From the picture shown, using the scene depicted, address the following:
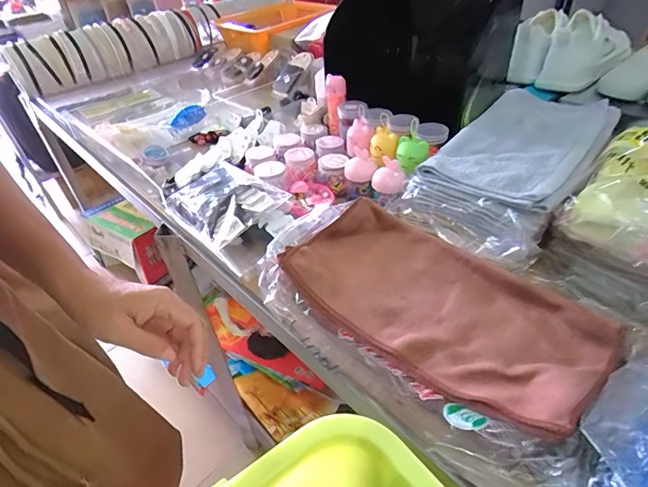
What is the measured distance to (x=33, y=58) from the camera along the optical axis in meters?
1.070

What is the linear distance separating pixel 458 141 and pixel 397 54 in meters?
0.403

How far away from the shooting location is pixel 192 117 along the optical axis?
36.13 inches

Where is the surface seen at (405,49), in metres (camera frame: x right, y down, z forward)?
(0.182, -0.431, 0.880)

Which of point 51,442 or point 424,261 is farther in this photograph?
point 424,261

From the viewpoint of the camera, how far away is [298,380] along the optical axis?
0.981 metres

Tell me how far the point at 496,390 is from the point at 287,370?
0.724 metres

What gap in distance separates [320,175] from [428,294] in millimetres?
330

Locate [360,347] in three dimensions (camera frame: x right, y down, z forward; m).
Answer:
(0.039, 0.112, 0.424)

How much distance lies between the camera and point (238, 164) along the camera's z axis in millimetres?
751

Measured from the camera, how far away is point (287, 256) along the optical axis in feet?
1.618

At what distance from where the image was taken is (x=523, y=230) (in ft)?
1.552

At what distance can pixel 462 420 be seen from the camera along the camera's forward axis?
0.338m

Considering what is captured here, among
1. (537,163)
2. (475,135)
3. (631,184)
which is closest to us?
(631,184)

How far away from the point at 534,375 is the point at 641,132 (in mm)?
351

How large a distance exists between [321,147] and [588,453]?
0.586 meters

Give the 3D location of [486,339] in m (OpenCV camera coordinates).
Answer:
(0.168, 0.099, 0.411)

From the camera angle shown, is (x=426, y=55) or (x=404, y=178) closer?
(x=404, y=178)

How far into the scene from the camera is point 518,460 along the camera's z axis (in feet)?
1.005

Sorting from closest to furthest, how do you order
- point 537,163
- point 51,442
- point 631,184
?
point 51,442 → point 631,184 → point 537,163

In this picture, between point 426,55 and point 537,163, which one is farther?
point 426,55

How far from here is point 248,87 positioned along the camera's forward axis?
1155 millimetres

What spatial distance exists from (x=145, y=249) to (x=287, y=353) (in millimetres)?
485
